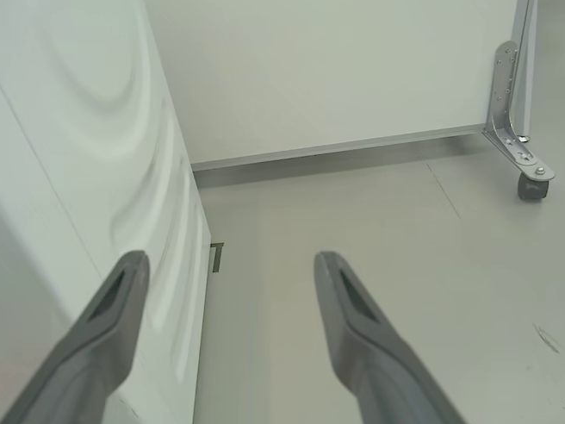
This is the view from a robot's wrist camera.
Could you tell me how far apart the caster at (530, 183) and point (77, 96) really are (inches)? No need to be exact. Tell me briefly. The direct distance between the caster at (530, 183) and point (77, 96) works out to 30 in.
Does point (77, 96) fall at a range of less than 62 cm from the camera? yep
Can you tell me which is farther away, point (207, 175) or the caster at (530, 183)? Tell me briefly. Measured from the camera, the farther of point (207, 175) and the caster at (530, 183) is point (207, 175).
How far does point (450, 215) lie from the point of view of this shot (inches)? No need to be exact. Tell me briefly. From where the picture was taken, point (450, 215) is about 33 in away.
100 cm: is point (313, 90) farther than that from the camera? nope
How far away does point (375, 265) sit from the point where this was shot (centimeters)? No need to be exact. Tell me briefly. Looking through the camera, point (375, 265) is about 73 cm away.
